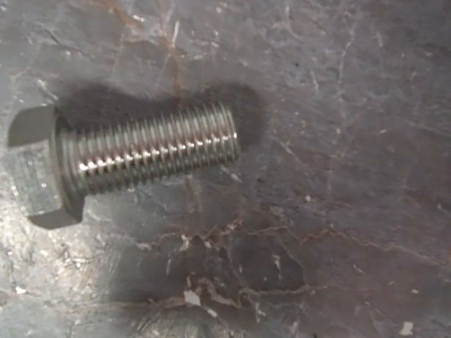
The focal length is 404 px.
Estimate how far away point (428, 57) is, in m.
0.106
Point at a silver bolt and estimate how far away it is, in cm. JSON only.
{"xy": [131, 155], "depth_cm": 9.2}
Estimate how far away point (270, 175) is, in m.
0.110
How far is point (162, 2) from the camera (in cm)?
10.1
